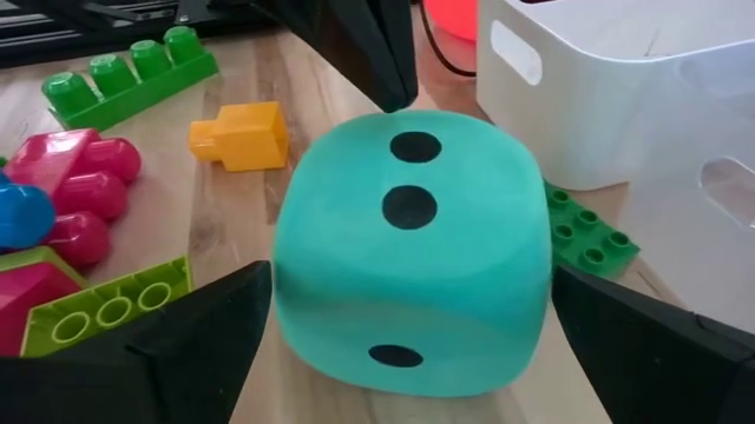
If I exchange the positions of the long green brick at (593, 247) and the teal die at (413, 252), which way does the long green brick at (593, 247) travel in this photo, left or right?
a. right
b. left
b

Which would a lidar pulse from the camera bounce back from sooner: the teal die at (413, 252) or the long green brick at (593, 247)?
a. the long green brick
b. the teal die
b

Does nudging the teal die at (413, 252) on its left side, as the camera sees it, move it closer or farther, relative to the long green brick at (593, 247)?
a. farther
b. closer
b

